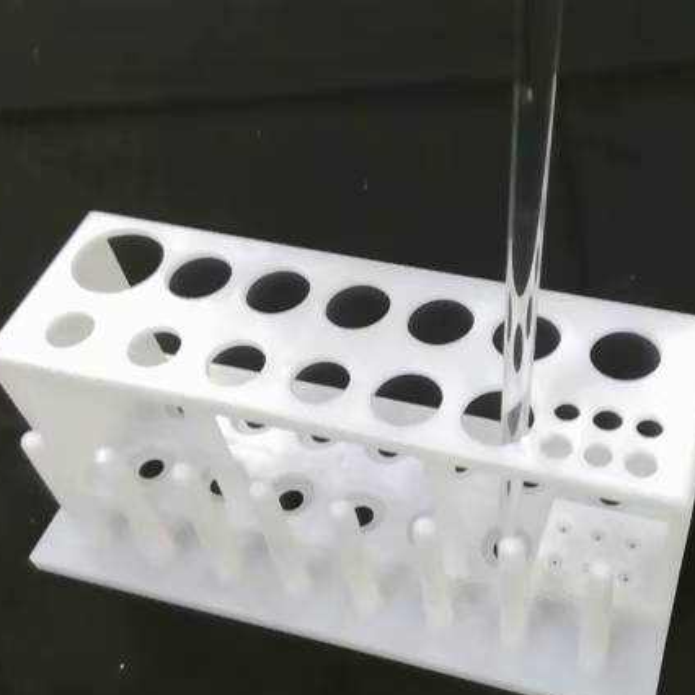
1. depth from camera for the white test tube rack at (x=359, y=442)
About 29.7 cm.
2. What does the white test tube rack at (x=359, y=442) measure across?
About 13.2 cm.
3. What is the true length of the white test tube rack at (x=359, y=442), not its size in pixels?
About 22.7 cm.
